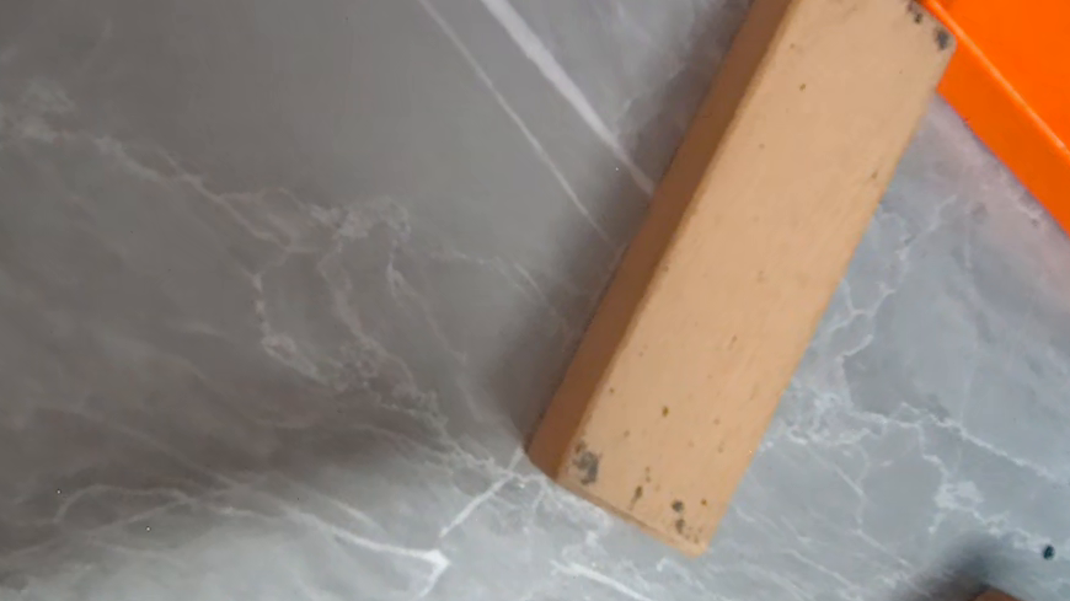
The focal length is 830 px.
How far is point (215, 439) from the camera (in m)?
0.12
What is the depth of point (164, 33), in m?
0.12
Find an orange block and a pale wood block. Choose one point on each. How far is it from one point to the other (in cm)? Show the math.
Orange block: at (1069, 80), depth ≈ 13.8 cm
Pale wood block: at (839, 54), depth ≈ 12.9 cm
Difference in the image plane ≈ 4.3 cm
Depth difference = 13.8 − 12.9 = 0.9 cm
Straight-line distance = √(difference in the image plane² + depth difference²) = √(4.3² + 0.9²) = 4.4 cm
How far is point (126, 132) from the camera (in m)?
0.12
